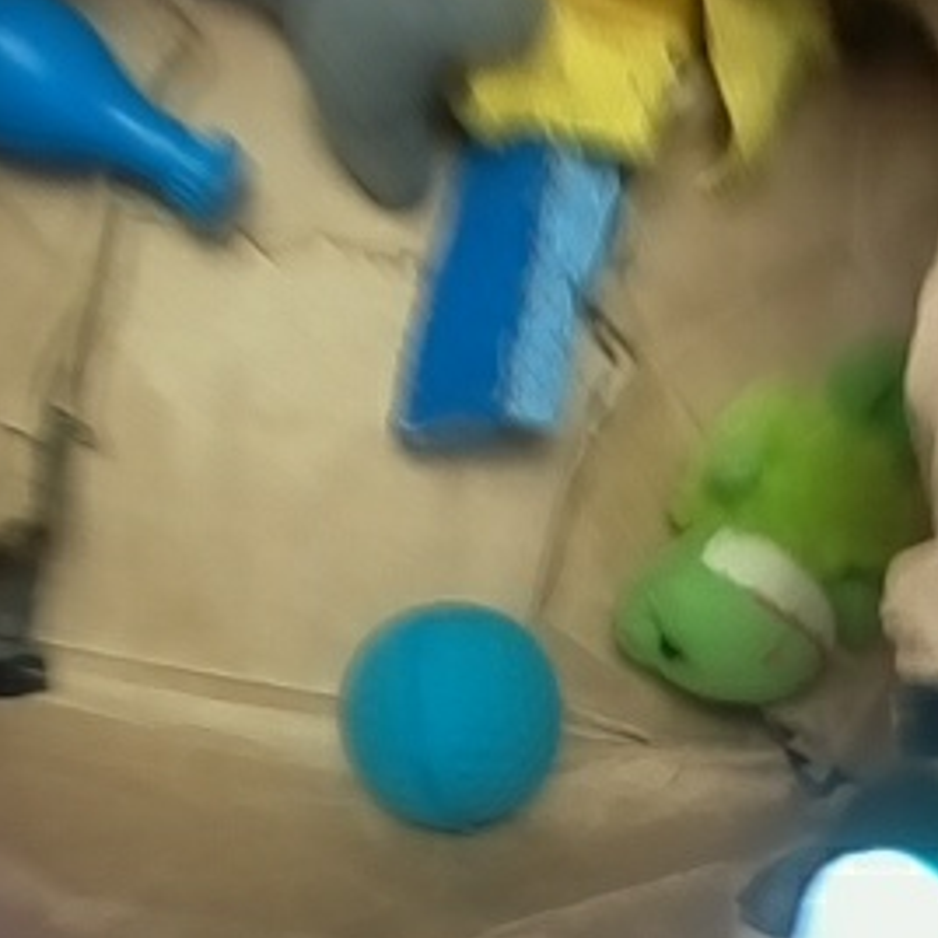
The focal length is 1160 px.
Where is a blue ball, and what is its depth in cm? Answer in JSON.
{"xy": [453, 708], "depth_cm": 19.8}
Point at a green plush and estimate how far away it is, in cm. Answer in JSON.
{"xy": [803, 491], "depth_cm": 20.6}
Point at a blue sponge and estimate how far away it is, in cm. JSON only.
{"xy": [523, 253], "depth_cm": 21.3}
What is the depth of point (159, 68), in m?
0.241
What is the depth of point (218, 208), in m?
0.241
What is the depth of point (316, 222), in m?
0.241
